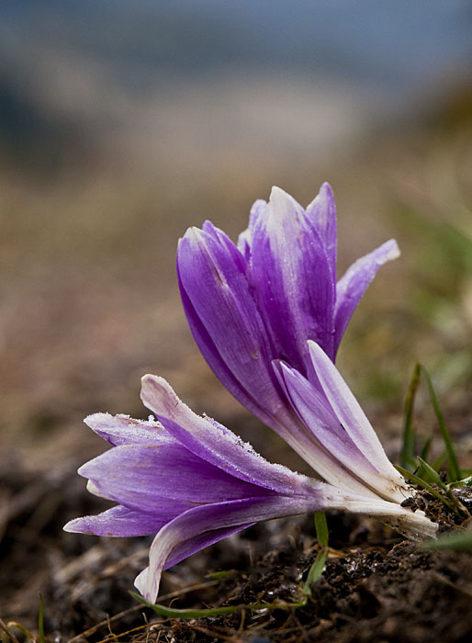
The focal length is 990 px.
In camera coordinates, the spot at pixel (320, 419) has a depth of 15.5 cm.
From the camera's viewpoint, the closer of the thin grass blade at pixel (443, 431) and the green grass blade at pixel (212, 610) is the green grass blade.
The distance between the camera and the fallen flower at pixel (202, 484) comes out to 15.0 cm.
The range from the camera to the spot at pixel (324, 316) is 16.1 cm.
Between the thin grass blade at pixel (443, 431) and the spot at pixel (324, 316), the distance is 3.8 cm.
